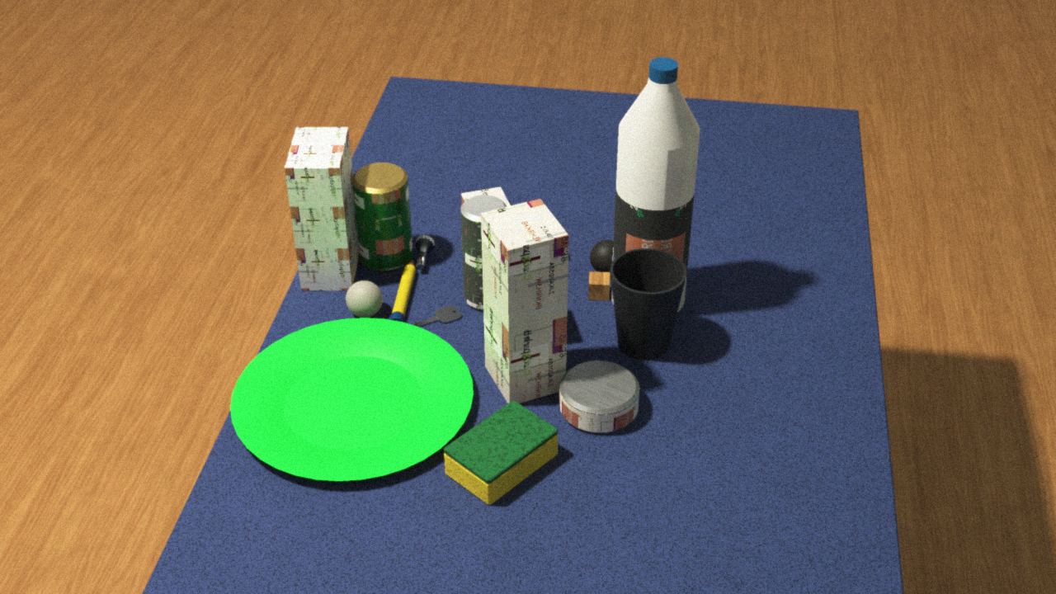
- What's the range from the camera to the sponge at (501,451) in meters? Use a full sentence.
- The sponge at (501,451) has a depth from the camera of 1.32 m.
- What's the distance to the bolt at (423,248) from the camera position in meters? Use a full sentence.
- From the viewpoint of this photo, the bolt at (423,248) is 1.63 m away.
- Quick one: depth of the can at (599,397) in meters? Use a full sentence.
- In this image, the depth of the can at (599,397) is roughly 1.38 m.
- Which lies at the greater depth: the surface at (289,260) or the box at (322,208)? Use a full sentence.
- Between the surface at (289,260) and the box at (322,208), the one lying at greater depth is the surface at (289,260).
